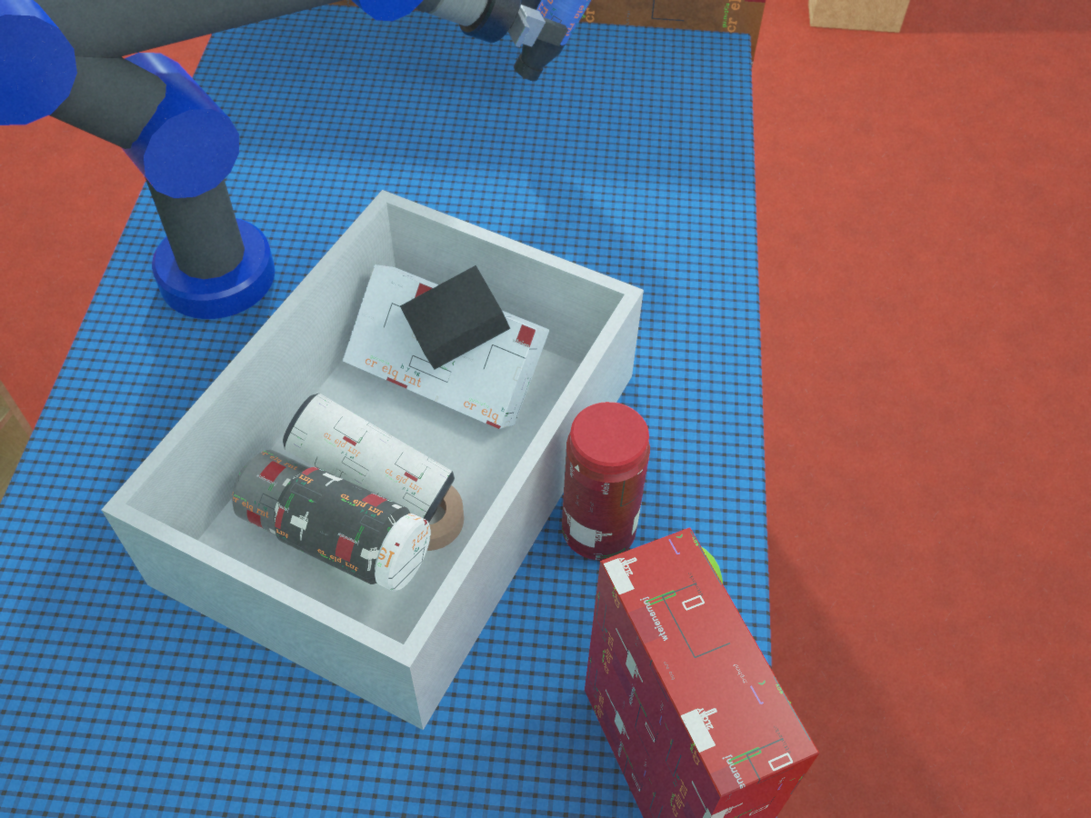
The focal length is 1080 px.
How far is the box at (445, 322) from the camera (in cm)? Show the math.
True size ≈ 7.3 cm
Edges: (416, 338), (493, 296)
Apparent size = √((493 - 416)² + (338 - 296)²) = 88 px
Depth = focal length · true size / apparent size = 1080 · 7.3 / 88 = 89.6 cm
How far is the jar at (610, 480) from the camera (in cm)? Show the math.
True size ≈ 6.0 cm
Edges: (565, 478), (644, 483)
Apparent size = √((644 - 565)² + (483 - 478)²) = 79 px
Depth = focal length · true size / apparent size = 1080 · 6.0 / 79 = 82.0 cm
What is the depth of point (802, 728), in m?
0.60
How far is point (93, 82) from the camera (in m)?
0.82
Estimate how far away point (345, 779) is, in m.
0.79
